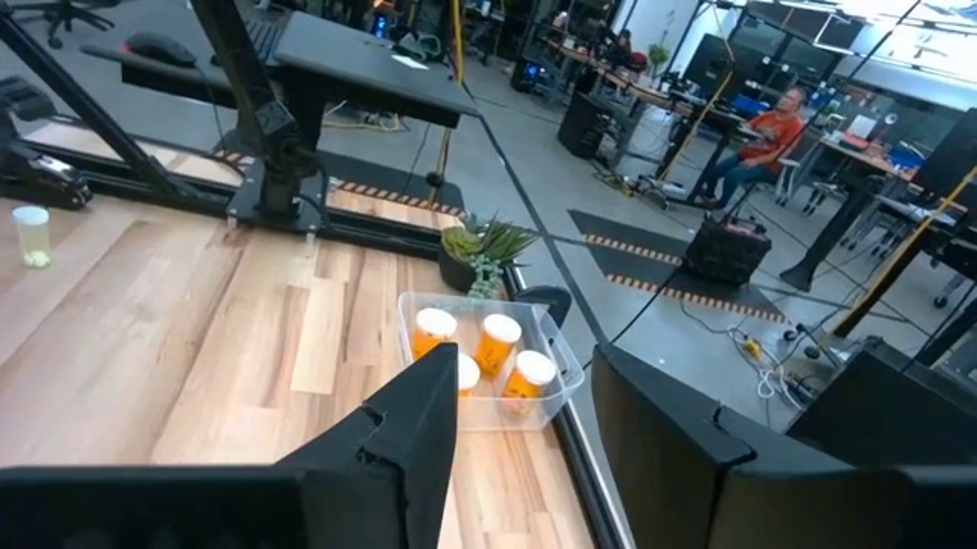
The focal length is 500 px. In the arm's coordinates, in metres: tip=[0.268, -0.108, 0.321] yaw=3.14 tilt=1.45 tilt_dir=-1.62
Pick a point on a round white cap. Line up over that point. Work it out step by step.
Round white cap: pixel (435, 321)
Going straight down, the gripper lands: below the image
Error right in the image ≈ 0.018 m
Error up in the image ≈ 0.376 m
Image right, in the arm's axes = (cos(yaw), sin(yaw)) = (cos(3.14), sin(3.14)) = (-1.000, 0.002)
Image up, in the arm's axes = (-sin(yaw), cos(yaw)) = (-0.002, -1.000)
Move = error right × image right + error up × image up = 0.018 × (-1.000, 0.002) + 0.376 × (-0.002, -1.000) = (-0.019, -0.376) m
New position = tip + move = (0.268, -0.108) + (-0.019, -0.376) = (0.249, -0.484) m
Distance to move = √((-0.019)² + (-0.376)²) = 0.376 m
Lined up already (within 0.02 m)? 0.376 ≥ 0.02, so no
